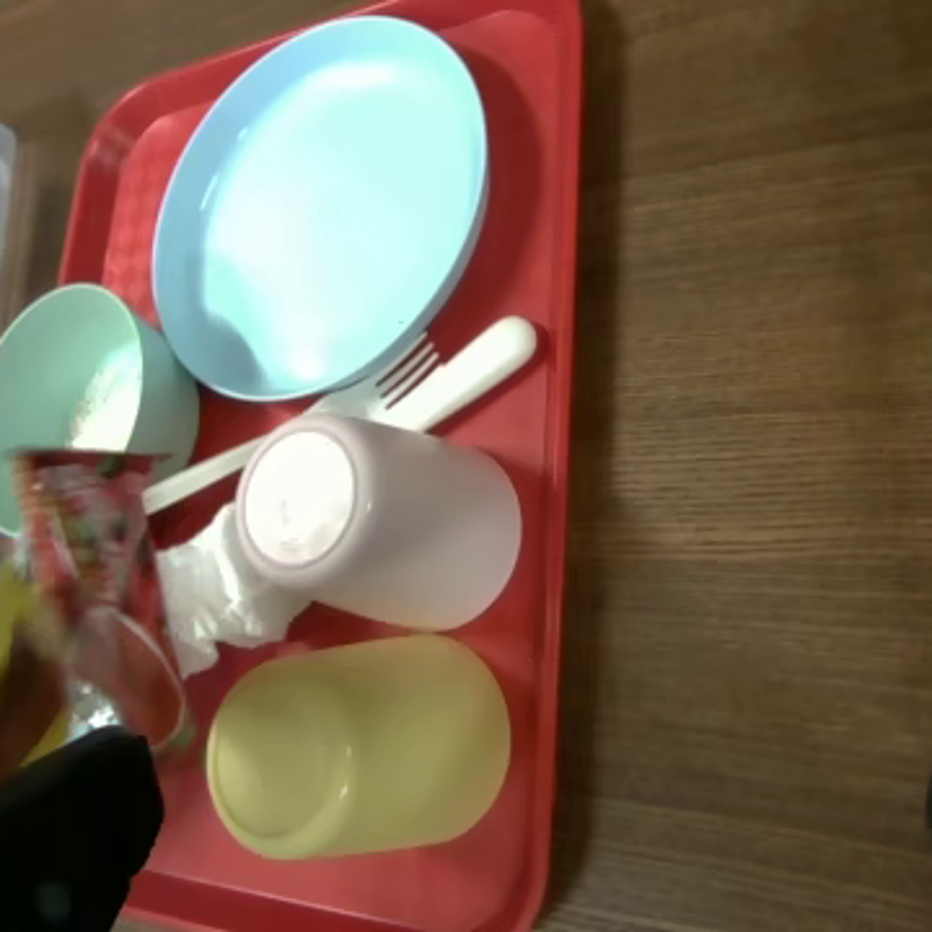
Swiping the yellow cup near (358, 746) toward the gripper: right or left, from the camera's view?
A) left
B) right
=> B) right
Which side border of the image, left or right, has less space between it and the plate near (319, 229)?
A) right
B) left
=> B) left
